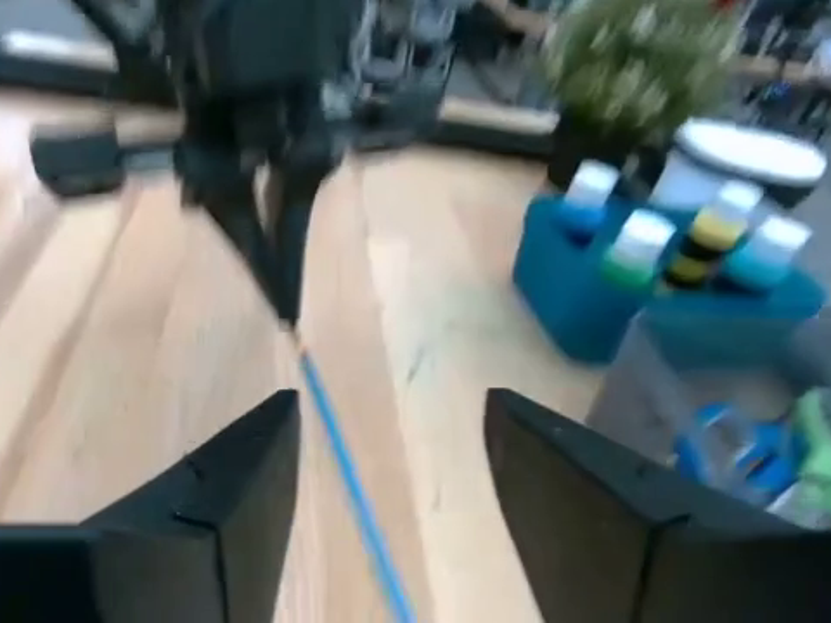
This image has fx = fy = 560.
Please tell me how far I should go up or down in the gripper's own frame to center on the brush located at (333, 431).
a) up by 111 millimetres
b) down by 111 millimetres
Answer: b
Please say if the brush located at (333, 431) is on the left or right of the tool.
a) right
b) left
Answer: b
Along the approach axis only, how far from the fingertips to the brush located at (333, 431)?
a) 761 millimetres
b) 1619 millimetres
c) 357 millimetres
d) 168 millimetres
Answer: d
